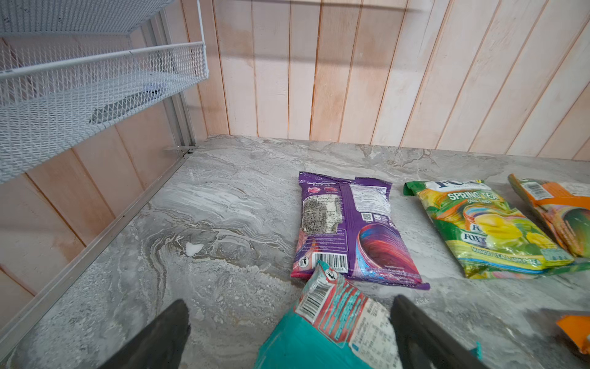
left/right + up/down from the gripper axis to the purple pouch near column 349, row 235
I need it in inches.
2.6 in right; 2.3 in down.

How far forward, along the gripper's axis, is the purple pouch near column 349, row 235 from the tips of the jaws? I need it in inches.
Approximately 4.7 in.

